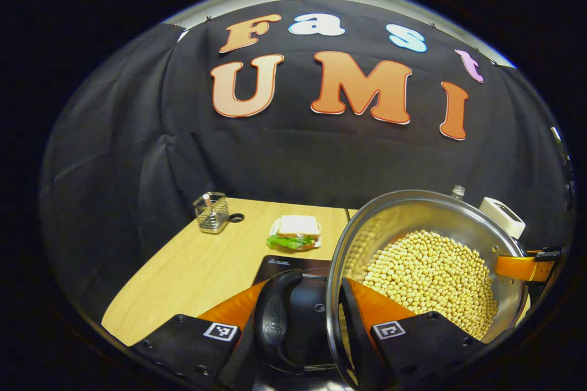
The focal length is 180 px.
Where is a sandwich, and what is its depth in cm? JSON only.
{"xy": [296, 236], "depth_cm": 45.3}
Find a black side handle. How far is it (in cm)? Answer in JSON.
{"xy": [271, 312], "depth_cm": 8.8}
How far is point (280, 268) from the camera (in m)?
0.358
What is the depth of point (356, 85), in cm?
45.9
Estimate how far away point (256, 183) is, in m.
0.726
